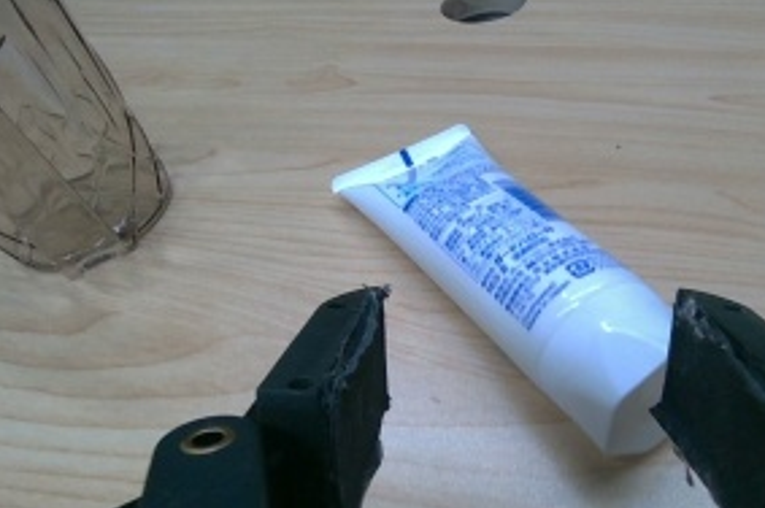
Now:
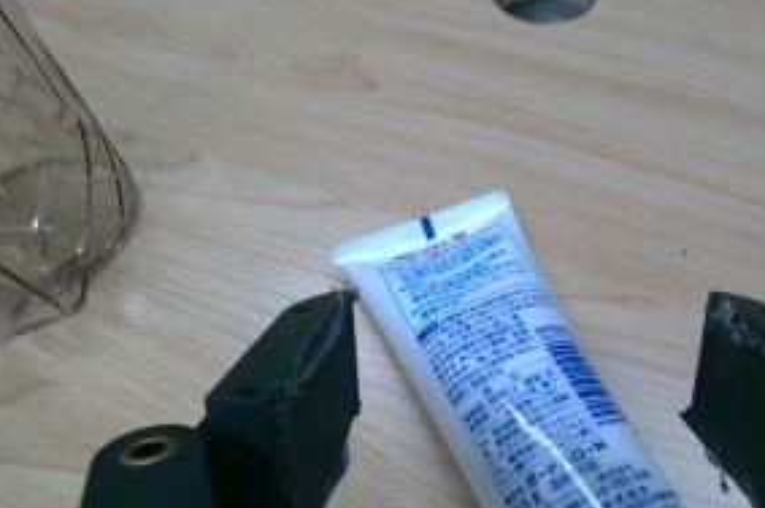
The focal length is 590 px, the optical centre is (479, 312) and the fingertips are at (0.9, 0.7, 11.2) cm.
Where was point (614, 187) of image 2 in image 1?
[556, 115]
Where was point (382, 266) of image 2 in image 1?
[375, 184]
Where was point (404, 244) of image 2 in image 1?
[389, 171]
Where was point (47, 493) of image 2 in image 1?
[118, 383]
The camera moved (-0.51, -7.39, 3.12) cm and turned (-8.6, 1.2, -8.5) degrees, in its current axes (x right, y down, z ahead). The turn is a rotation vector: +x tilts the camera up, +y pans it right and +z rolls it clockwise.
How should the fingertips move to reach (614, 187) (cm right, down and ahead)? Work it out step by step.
Same point in image 1: (556, 115)
Lens distortion: small
Without the rotation = (556, 115) rotated by (8.6, -1.2, 8.5) degrees = (585, 26)
Disparity in y = 26 - 187 = -161 px
Pixels from centre = 26 - 312 = -286 px
Depth = (focal length × move down - pixels from centre × move ahead) / disparity = (590 × (-7.39) - (-286) × 3.12) / (-161) = (-4360.1 - (-892.32)) / (-161) = -3467.78 / (-161) = 21.5 cm
Right of the camera = (x - centre x) × depth / focal length = (614 - 479) × 21.5 / 590 = 4.9 cm
Down from the camera = (y - centre y) × depth / focal length = (187 - 312) × 21.5 / 590 = -4.6 cm
Offset = (right, down, depth) - fingertips = (4.9, -4.6, 21.5) - (0.9, 0.7, 11.2) = (4.0, -5.3, 10.3) cm
Is that point where the fingertips would close? no
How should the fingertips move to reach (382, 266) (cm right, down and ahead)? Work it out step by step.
Same point in image 1: (375, 184)
Lens distortion: small
Without the rotation = (375, 184) rotated by (8.6, -1.2, 8.5) degrees = (385, 71)
Disparity in y = 71 - 266 = -195 px
Pixels from centre = 71 - 312 = -241 px
Depth = (focal length × move down - pixels from centre × move ahead) / disparity = (590 × (-7.39) - (-241) × 3.12) / (-195) = (-4360.1 - (-751.92)) / (-195) = -3608.18 / (-195) = 18.5 cm
Right of the camera = (x - centre x) × depth / focal length = (382 - 479) × 18.5 / 590 = -3.0 cm
Down from the camera = (y - centre y) × depth / focal length = (266 - 312) × 18.5 / 590 = -1.4 cm
Offset = (right, down, depth) - fingertips = (-3.0, -1.4, 18.5) - (0.9, 0.7, 11.2) = (-3.9, -2.1, 7.3) cm
Is that point where the fingertips would close? no
